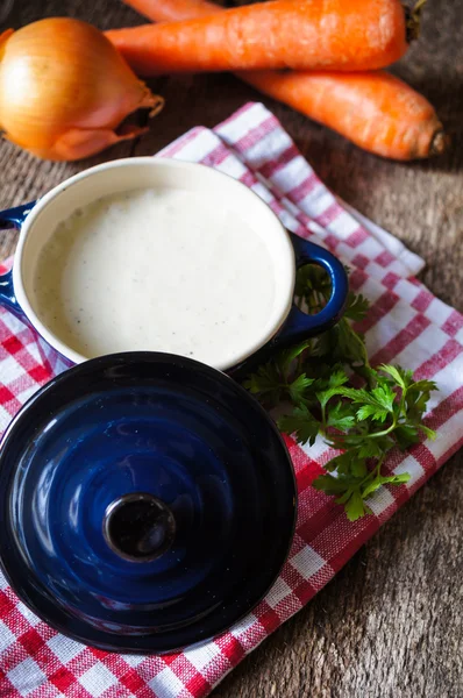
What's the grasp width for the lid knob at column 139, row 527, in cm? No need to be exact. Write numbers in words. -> Two centimetres
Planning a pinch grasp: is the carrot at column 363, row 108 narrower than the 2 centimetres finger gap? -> Nope
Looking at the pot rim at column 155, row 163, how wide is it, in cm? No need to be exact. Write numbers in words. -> Eleven centimetres
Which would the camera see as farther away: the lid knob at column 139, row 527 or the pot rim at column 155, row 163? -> The pot rim
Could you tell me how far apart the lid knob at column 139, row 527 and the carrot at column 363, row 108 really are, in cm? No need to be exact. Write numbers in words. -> Twenty-eight centimetres
